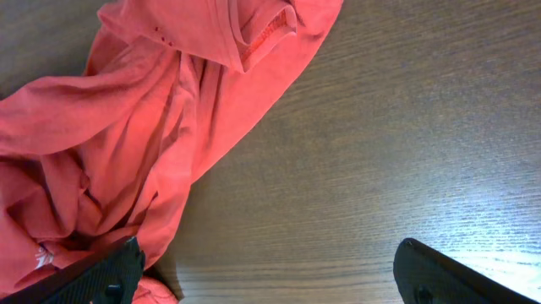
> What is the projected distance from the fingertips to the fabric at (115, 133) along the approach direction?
About 18.2 centimetres.
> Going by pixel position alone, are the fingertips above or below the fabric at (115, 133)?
Below.
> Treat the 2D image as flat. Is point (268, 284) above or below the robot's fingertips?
Below.
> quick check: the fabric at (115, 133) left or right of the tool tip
Left.
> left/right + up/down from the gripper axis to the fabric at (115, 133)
15.4 centimetres left / 2.6 centimetres down.
